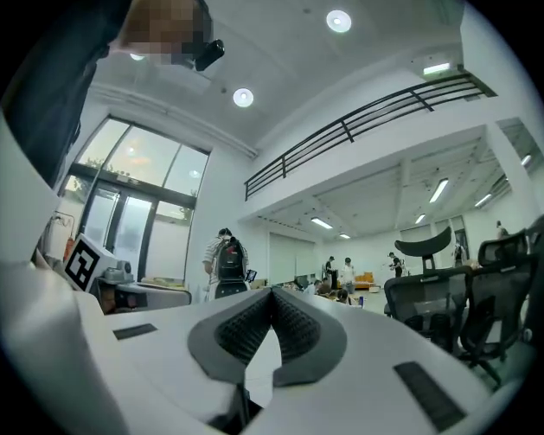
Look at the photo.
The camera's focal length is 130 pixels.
(1) How much farther into the scene does the spot at <298, 256> lie than the spot at <361, 299>?
1: 13.3 feet
2: 7.7 feet
Solution: 1
(2) Estimate the distance between the camera and the spot at <163, 232>.
1: 5.6 feet
2: 8.4 feet
Solution: 2
(3) Verify: the spot at <321, 223> has smaller depth from the camera than the spot at <313, 255>.
1: Yes
2: No
Solution: 1
(4) Quick check: how far is the spot at <297, 273> from the spot at <321, 223>?
1: 0.9 feet
2: 4.1 feet
3: 1.9 feet
4: 8.9 feet
Solution: 4
(5) Find the distance between the spot at <297, 273> and the camera.
1: 24.3 feet
2: 16.8 feet
3: 35.2 feet
4: 11.6 feet
Solution: 2
(6) How far into the scene is the spot at <237, 184>, counting from the camera?
1: 1.7 feet
2: 12.7 feet
3: 6.5 feet
4: 3.4 feet
Solution: 2
